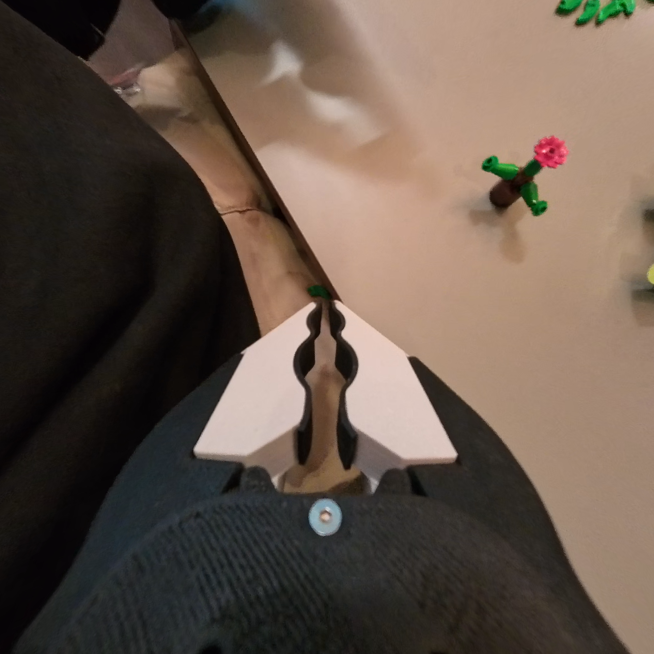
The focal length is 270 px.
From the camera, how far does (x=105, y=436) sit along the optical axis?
0.383 feet

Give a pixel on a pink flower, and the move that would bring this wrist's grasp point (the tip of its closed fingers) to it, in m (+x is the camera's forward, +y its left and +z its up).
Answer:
(520, 177), offset (-0.009, -0.101, 0.064)

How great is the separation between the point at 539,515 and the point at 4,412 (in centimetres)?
15.8

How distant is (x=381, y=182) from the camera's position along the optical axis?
0.167 meters

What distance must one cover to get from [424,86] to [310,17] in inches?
3.35

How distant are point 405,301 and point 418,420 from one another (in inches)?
3.95

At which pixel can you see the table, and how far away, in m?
[425,282], 0.162 m

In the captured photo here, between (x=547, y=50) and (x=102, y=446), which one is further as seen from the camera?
(x=547, y=50)

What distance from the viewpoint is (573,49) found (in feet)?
0.556

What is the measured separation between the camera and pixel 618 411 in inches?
6.07

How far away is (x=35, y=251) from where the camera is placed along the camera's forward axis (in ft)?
0.346

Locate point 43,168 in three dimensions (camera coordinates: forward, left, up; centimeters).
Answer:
(11.3, 11.6, 6.5)

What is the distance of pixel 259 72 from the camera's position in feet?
0.566

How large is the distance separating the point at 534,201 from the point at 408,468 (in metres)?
0.155

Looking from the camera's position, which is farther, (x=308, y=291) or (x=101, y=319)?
(x=308, y=291)

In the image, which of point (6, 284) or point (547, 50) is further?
point (547, 50)

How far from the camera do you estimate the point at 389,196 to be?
16.6cm

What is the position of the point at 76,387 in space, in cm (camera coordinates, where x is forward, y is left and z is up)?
(11.0, 10.0, -2.4)

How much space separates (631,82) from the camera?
16.7 cm
